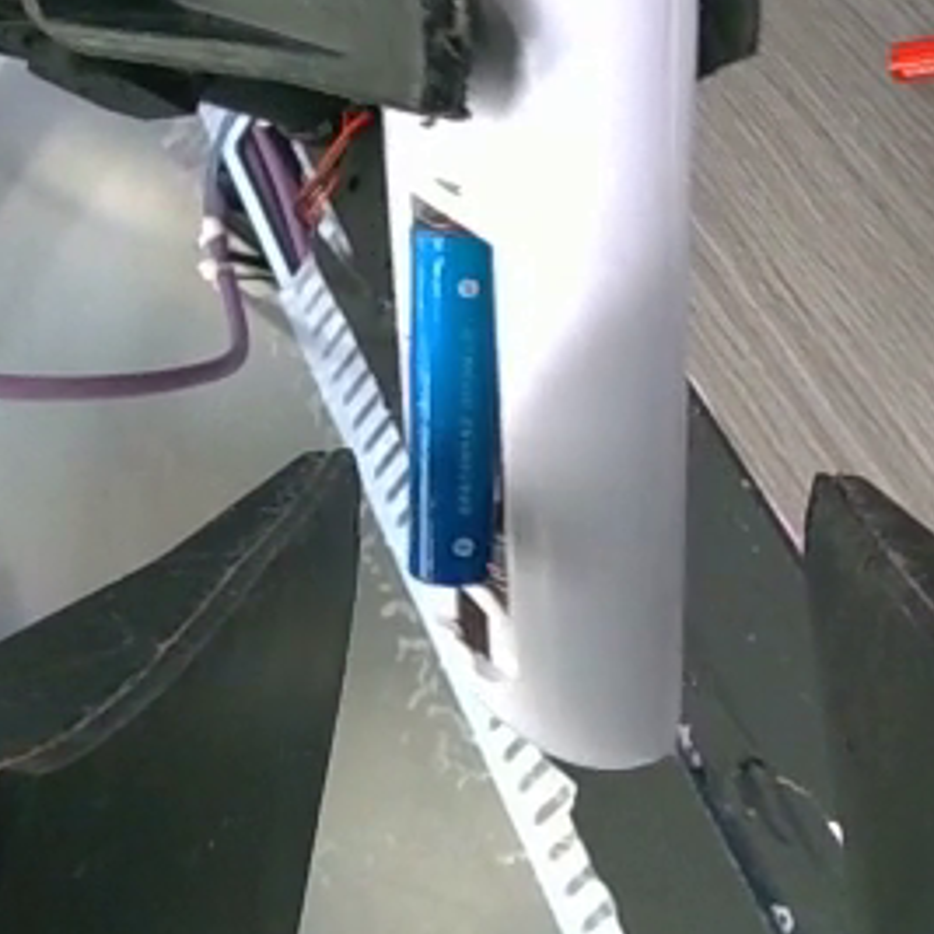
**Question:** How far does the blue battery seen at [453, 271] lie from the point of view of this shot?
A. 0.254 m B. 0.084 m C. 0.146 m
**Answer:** C.

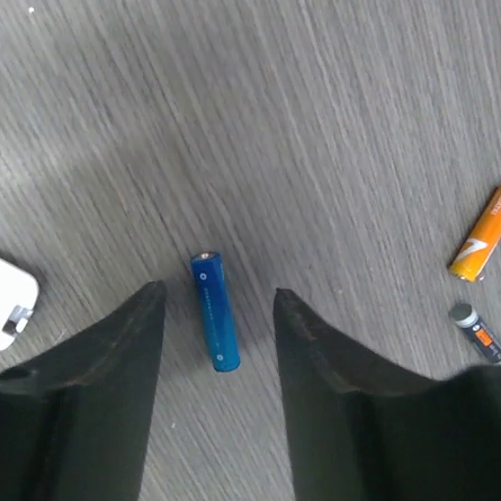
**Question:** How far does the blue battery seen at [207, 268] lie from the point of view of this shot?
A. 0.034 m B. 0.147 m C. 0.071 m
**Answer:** B.

